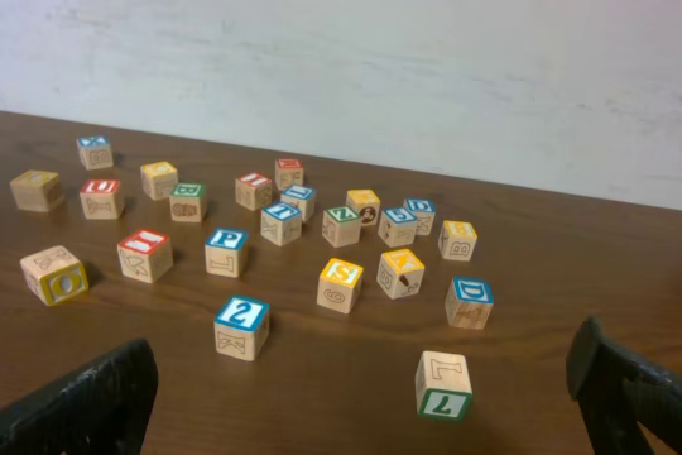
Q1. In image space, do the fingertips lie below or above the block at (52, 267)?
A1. below

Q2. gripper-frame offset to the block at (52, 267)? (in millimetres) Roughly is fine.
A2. left: 227 mm, down: 81 mm, forward: 187 mm

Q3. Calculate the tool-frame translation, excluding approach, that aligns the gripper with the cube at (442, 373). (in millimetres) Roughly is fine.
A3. right: 54 mm, down: 128 mm

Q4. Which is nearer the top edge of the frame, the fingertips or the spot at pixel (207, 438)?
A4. the fingertips

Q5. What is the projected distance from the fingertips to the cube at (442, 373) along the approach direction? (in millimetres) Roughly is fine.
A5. 132 mm

